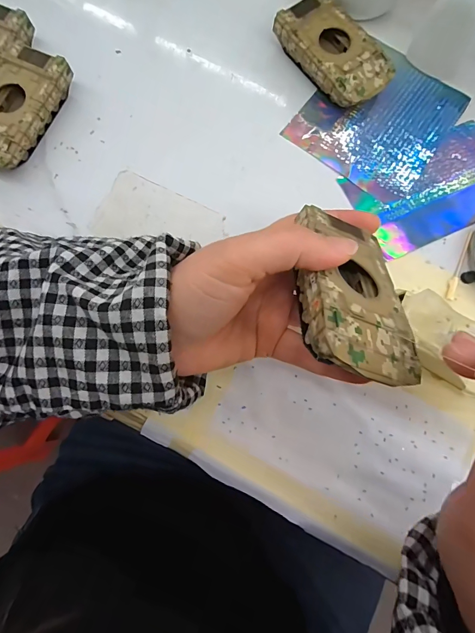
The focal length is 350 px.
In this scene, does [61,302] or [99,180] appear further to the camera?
[99,180]

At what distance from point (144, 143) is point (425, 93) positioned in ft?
0.764

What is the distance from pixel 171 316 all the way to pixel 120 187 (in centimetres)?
15.3

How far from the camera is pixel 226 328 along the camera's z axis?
0.637ft

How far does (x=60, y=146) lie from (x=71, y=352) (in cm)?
19.3

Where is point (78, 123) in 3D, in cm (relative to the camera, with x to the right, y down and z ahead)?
(-12.8, -15.5, 26.3)

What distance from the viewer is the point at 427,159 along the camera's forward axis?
270mm

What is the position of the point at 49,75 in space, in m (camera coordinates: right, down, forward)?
(-0.140, -0.179, 0.240)

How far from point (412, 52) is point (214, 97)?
167mm

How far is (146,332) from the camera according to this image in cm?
15.0

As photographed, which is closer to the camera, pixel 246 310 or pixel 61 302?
pixel 61 302

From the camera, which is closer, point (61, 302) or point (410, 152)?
point (61, 302)

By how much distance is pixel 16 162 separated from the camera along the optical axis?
24.2cm

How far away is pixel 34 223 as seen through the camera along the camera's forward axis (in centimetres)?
25.2

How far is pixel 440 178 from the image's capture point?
0.878 ft

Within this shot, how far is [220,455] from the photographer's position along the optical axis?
0.244 meters

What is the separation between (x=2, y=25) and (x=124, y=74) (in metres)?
0.093

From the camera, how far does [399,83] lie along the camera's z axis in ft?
0.914

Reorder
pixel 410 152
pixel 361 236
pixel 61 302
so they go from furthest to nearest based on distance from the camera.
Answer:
pixel 410 152, pixel 361 236, pixel 61 302

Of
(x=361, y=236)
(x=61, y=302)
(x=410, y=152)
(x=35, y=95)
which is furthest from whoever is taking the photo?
(x=410, y=152)

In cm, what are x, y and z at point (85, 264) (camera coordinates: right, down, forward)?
(-7.6, -2.6, 17.1)

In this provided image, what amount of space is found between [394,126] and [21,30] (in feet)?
0.994

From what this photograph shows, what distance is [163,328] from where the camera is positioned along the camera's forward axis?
0.149 metres
